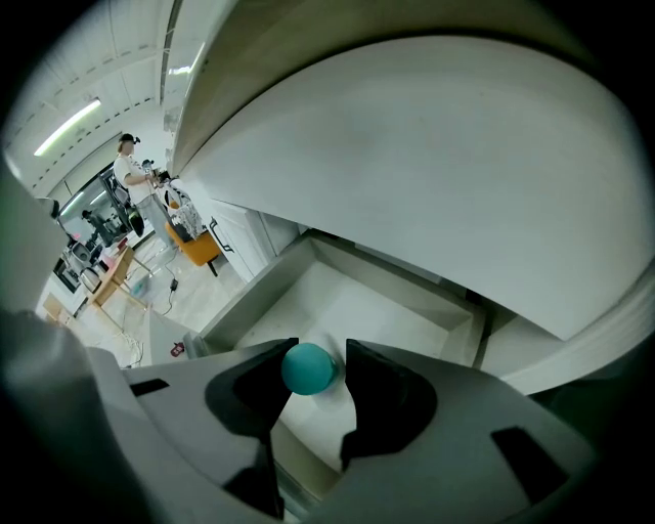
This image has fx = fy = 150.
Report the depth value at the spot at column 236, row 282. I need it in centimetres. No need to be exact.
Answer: 97 cm.
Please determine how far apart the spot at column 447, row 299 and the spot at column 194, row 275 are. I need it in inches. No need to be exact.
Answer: 61 in.
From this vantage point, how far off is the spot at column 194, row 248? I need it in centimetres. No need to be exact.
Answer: 85 cm.
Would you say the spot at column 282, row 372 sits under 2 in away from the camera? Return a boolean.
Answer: False
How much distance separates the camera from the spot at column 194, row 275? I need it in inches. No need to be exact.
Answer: 43 in.
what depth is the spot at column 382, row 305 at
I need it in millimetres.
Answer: 182 mm.
